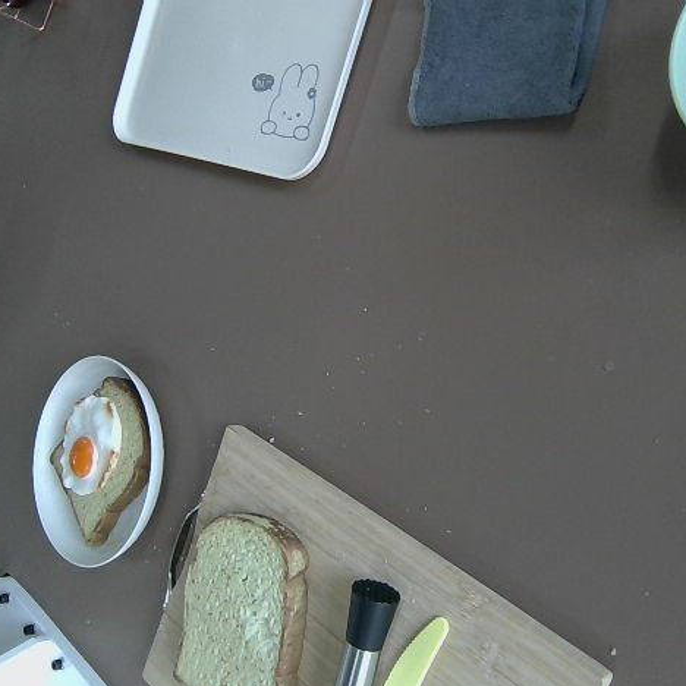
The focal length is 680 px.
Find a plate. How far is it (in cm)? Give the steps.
Pixel: (85, 377)
Opposite edges: (90, 567), (105, 356)
Size in the image = sqrt((105 - 90)^2 + (567 - 356)^2) = 212 px
True size: about 19.8 cm
Distance from the camera = focal length * true size / size in the image = 680 * 19.8 / 212 = 63.5 cm
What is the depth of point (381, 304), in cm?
49.7
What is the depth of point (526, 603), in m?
0.41
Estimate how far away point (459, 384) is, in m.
0.45
